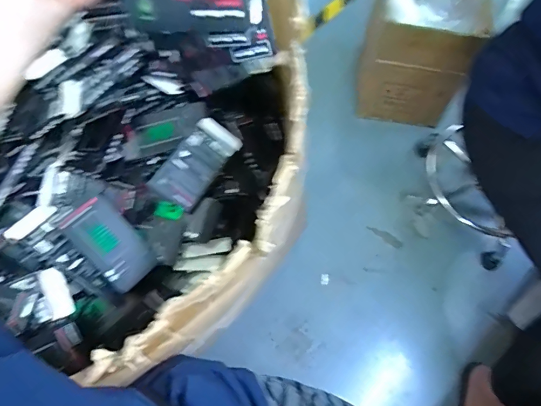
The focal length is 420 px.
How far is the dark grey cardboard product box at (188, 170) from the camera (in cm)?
70.5
